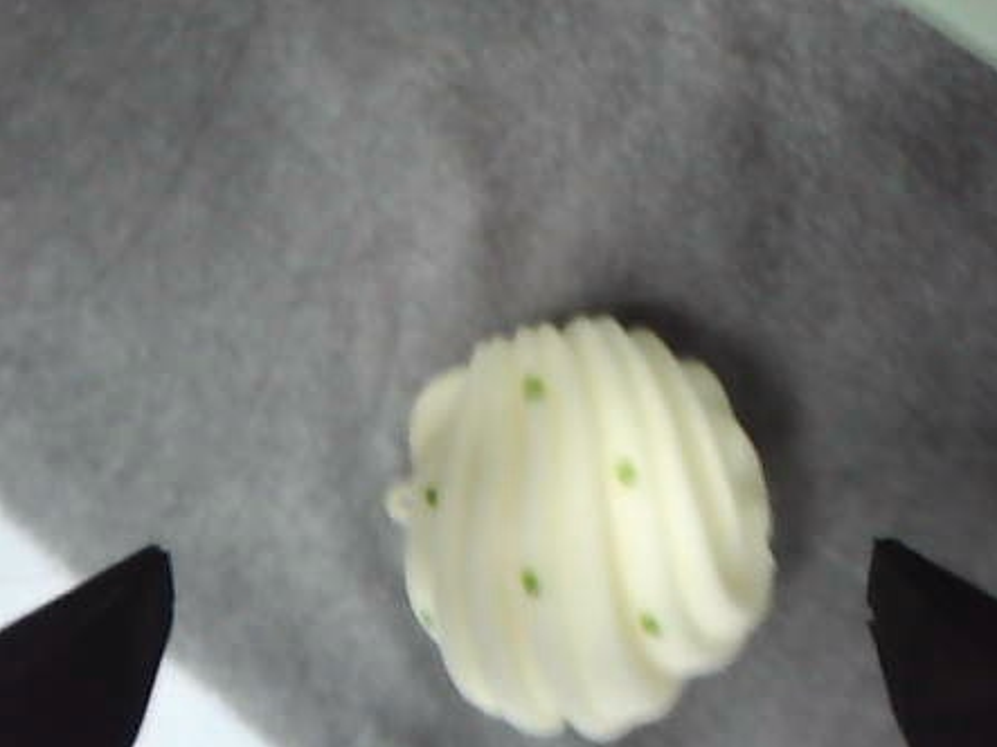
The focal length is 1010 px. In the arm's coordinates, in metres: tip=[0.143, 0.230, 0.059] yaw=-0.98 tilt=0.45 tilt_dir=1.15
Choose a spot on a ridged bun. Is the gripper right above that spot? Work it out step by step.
Ridged bun: at (593, 523)
Spot straight below the gripper: (548, 558)
Error right in the image: about 0.006 m
Error up in the image: about 0.005 m
Image right, in the arm's axes = (cos(yaw), sin(yaw)) = (cos(-0.98), sin(-0.98)) = (0.557, -0.830)
Image up, in the arm's axes = (-sin(yaw), cos(yaw)) = (0.830, 0.557)
Move = error right * image right + error up * image up = 0.006 * (0.557, -0.830) + 0.005 * (0.830, 0.557) = (0.007, -0.002) m
New position = tip + move = (0.143, 0.230) + (0.007, -0.002) = (0.150, 0.228) m
Distance to move = sqrt(0.007^2 + (-0.002)^2) = 0.007 m
Lined up (within 0.02 m)? 0.007 < 0.02, so yes
